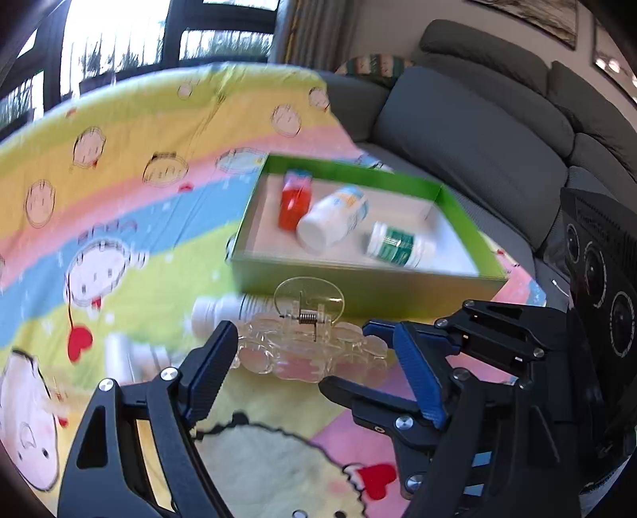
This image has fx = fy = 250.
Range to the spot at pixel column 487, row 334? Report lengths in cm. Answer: Roughly 10.7 centimeters.
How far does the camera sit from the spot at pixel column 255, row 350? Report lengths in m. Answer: Around 0.133 meters.
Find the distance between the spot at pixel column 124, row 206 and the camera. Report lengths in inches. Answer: That's 11.3 inches.
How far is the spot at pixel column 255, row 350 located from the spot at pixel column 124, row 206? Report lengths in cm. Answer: Close to 34.1 centimeters.
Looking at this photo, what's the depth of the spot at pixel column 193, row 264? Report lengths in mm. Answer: The camera is 243 millimeters from the spot at pixel column 193, row 264.
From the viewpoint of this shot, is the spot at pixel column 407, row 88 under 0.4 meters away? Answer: No.
